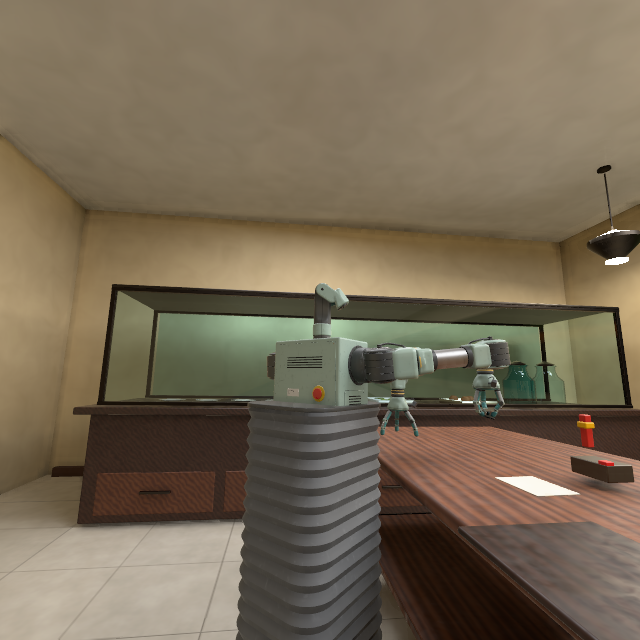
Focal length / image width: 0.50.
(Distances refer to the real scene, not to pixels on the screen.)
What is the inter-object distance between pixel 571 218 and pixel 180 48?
16.450 ft

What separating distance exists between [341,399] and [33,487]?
14.084ft

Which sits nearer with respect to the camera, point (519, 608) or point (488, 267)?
point (519, 608)

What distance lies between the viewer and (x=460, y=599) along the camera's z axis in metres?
1.33

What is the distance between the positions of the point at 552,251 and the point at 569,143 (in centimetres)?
265.9

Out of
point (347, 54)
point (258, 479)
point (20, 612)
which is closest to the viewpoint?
point (258, 479)

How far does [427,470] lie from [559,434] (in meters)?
2.87

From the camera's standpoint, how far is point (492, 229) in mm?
5018

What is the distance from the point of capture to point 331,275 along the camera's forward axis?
487.2cm

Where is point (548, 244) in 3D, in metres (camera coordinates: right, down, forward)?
(3.663, -1.210, 5.411)

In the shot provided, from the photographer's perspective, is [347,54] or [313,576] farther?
[347,54]

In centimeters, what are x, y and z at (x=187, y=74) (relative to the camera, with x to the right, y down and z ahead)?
(-99.0, -183.4, 252.2)

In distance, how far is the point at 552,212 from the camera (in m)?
4.49

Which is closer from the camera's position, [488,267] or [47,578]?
[47,578]

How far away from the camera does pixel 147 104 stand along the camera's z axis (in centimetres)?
280.6

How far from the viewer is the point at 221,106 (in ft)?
9.23

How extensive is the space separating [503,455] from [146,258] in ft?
15.29

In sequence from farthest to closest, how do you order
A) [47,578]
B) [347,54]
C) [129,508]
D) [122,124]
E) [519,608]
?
1. [122,124]
2. [129,508]
3. [347,54]
4. [47,578]
5. [519,608]

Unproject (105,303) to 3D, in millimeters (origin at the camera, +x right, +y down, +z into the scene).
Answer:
(-2811, -216, 4423)

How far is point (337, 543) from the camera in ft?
2.94

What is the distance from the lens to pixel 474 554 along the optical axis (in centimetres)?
167.3

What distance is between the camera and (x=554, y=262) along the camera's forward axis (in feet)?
17.61

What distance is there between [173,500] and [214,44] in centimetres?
340.4
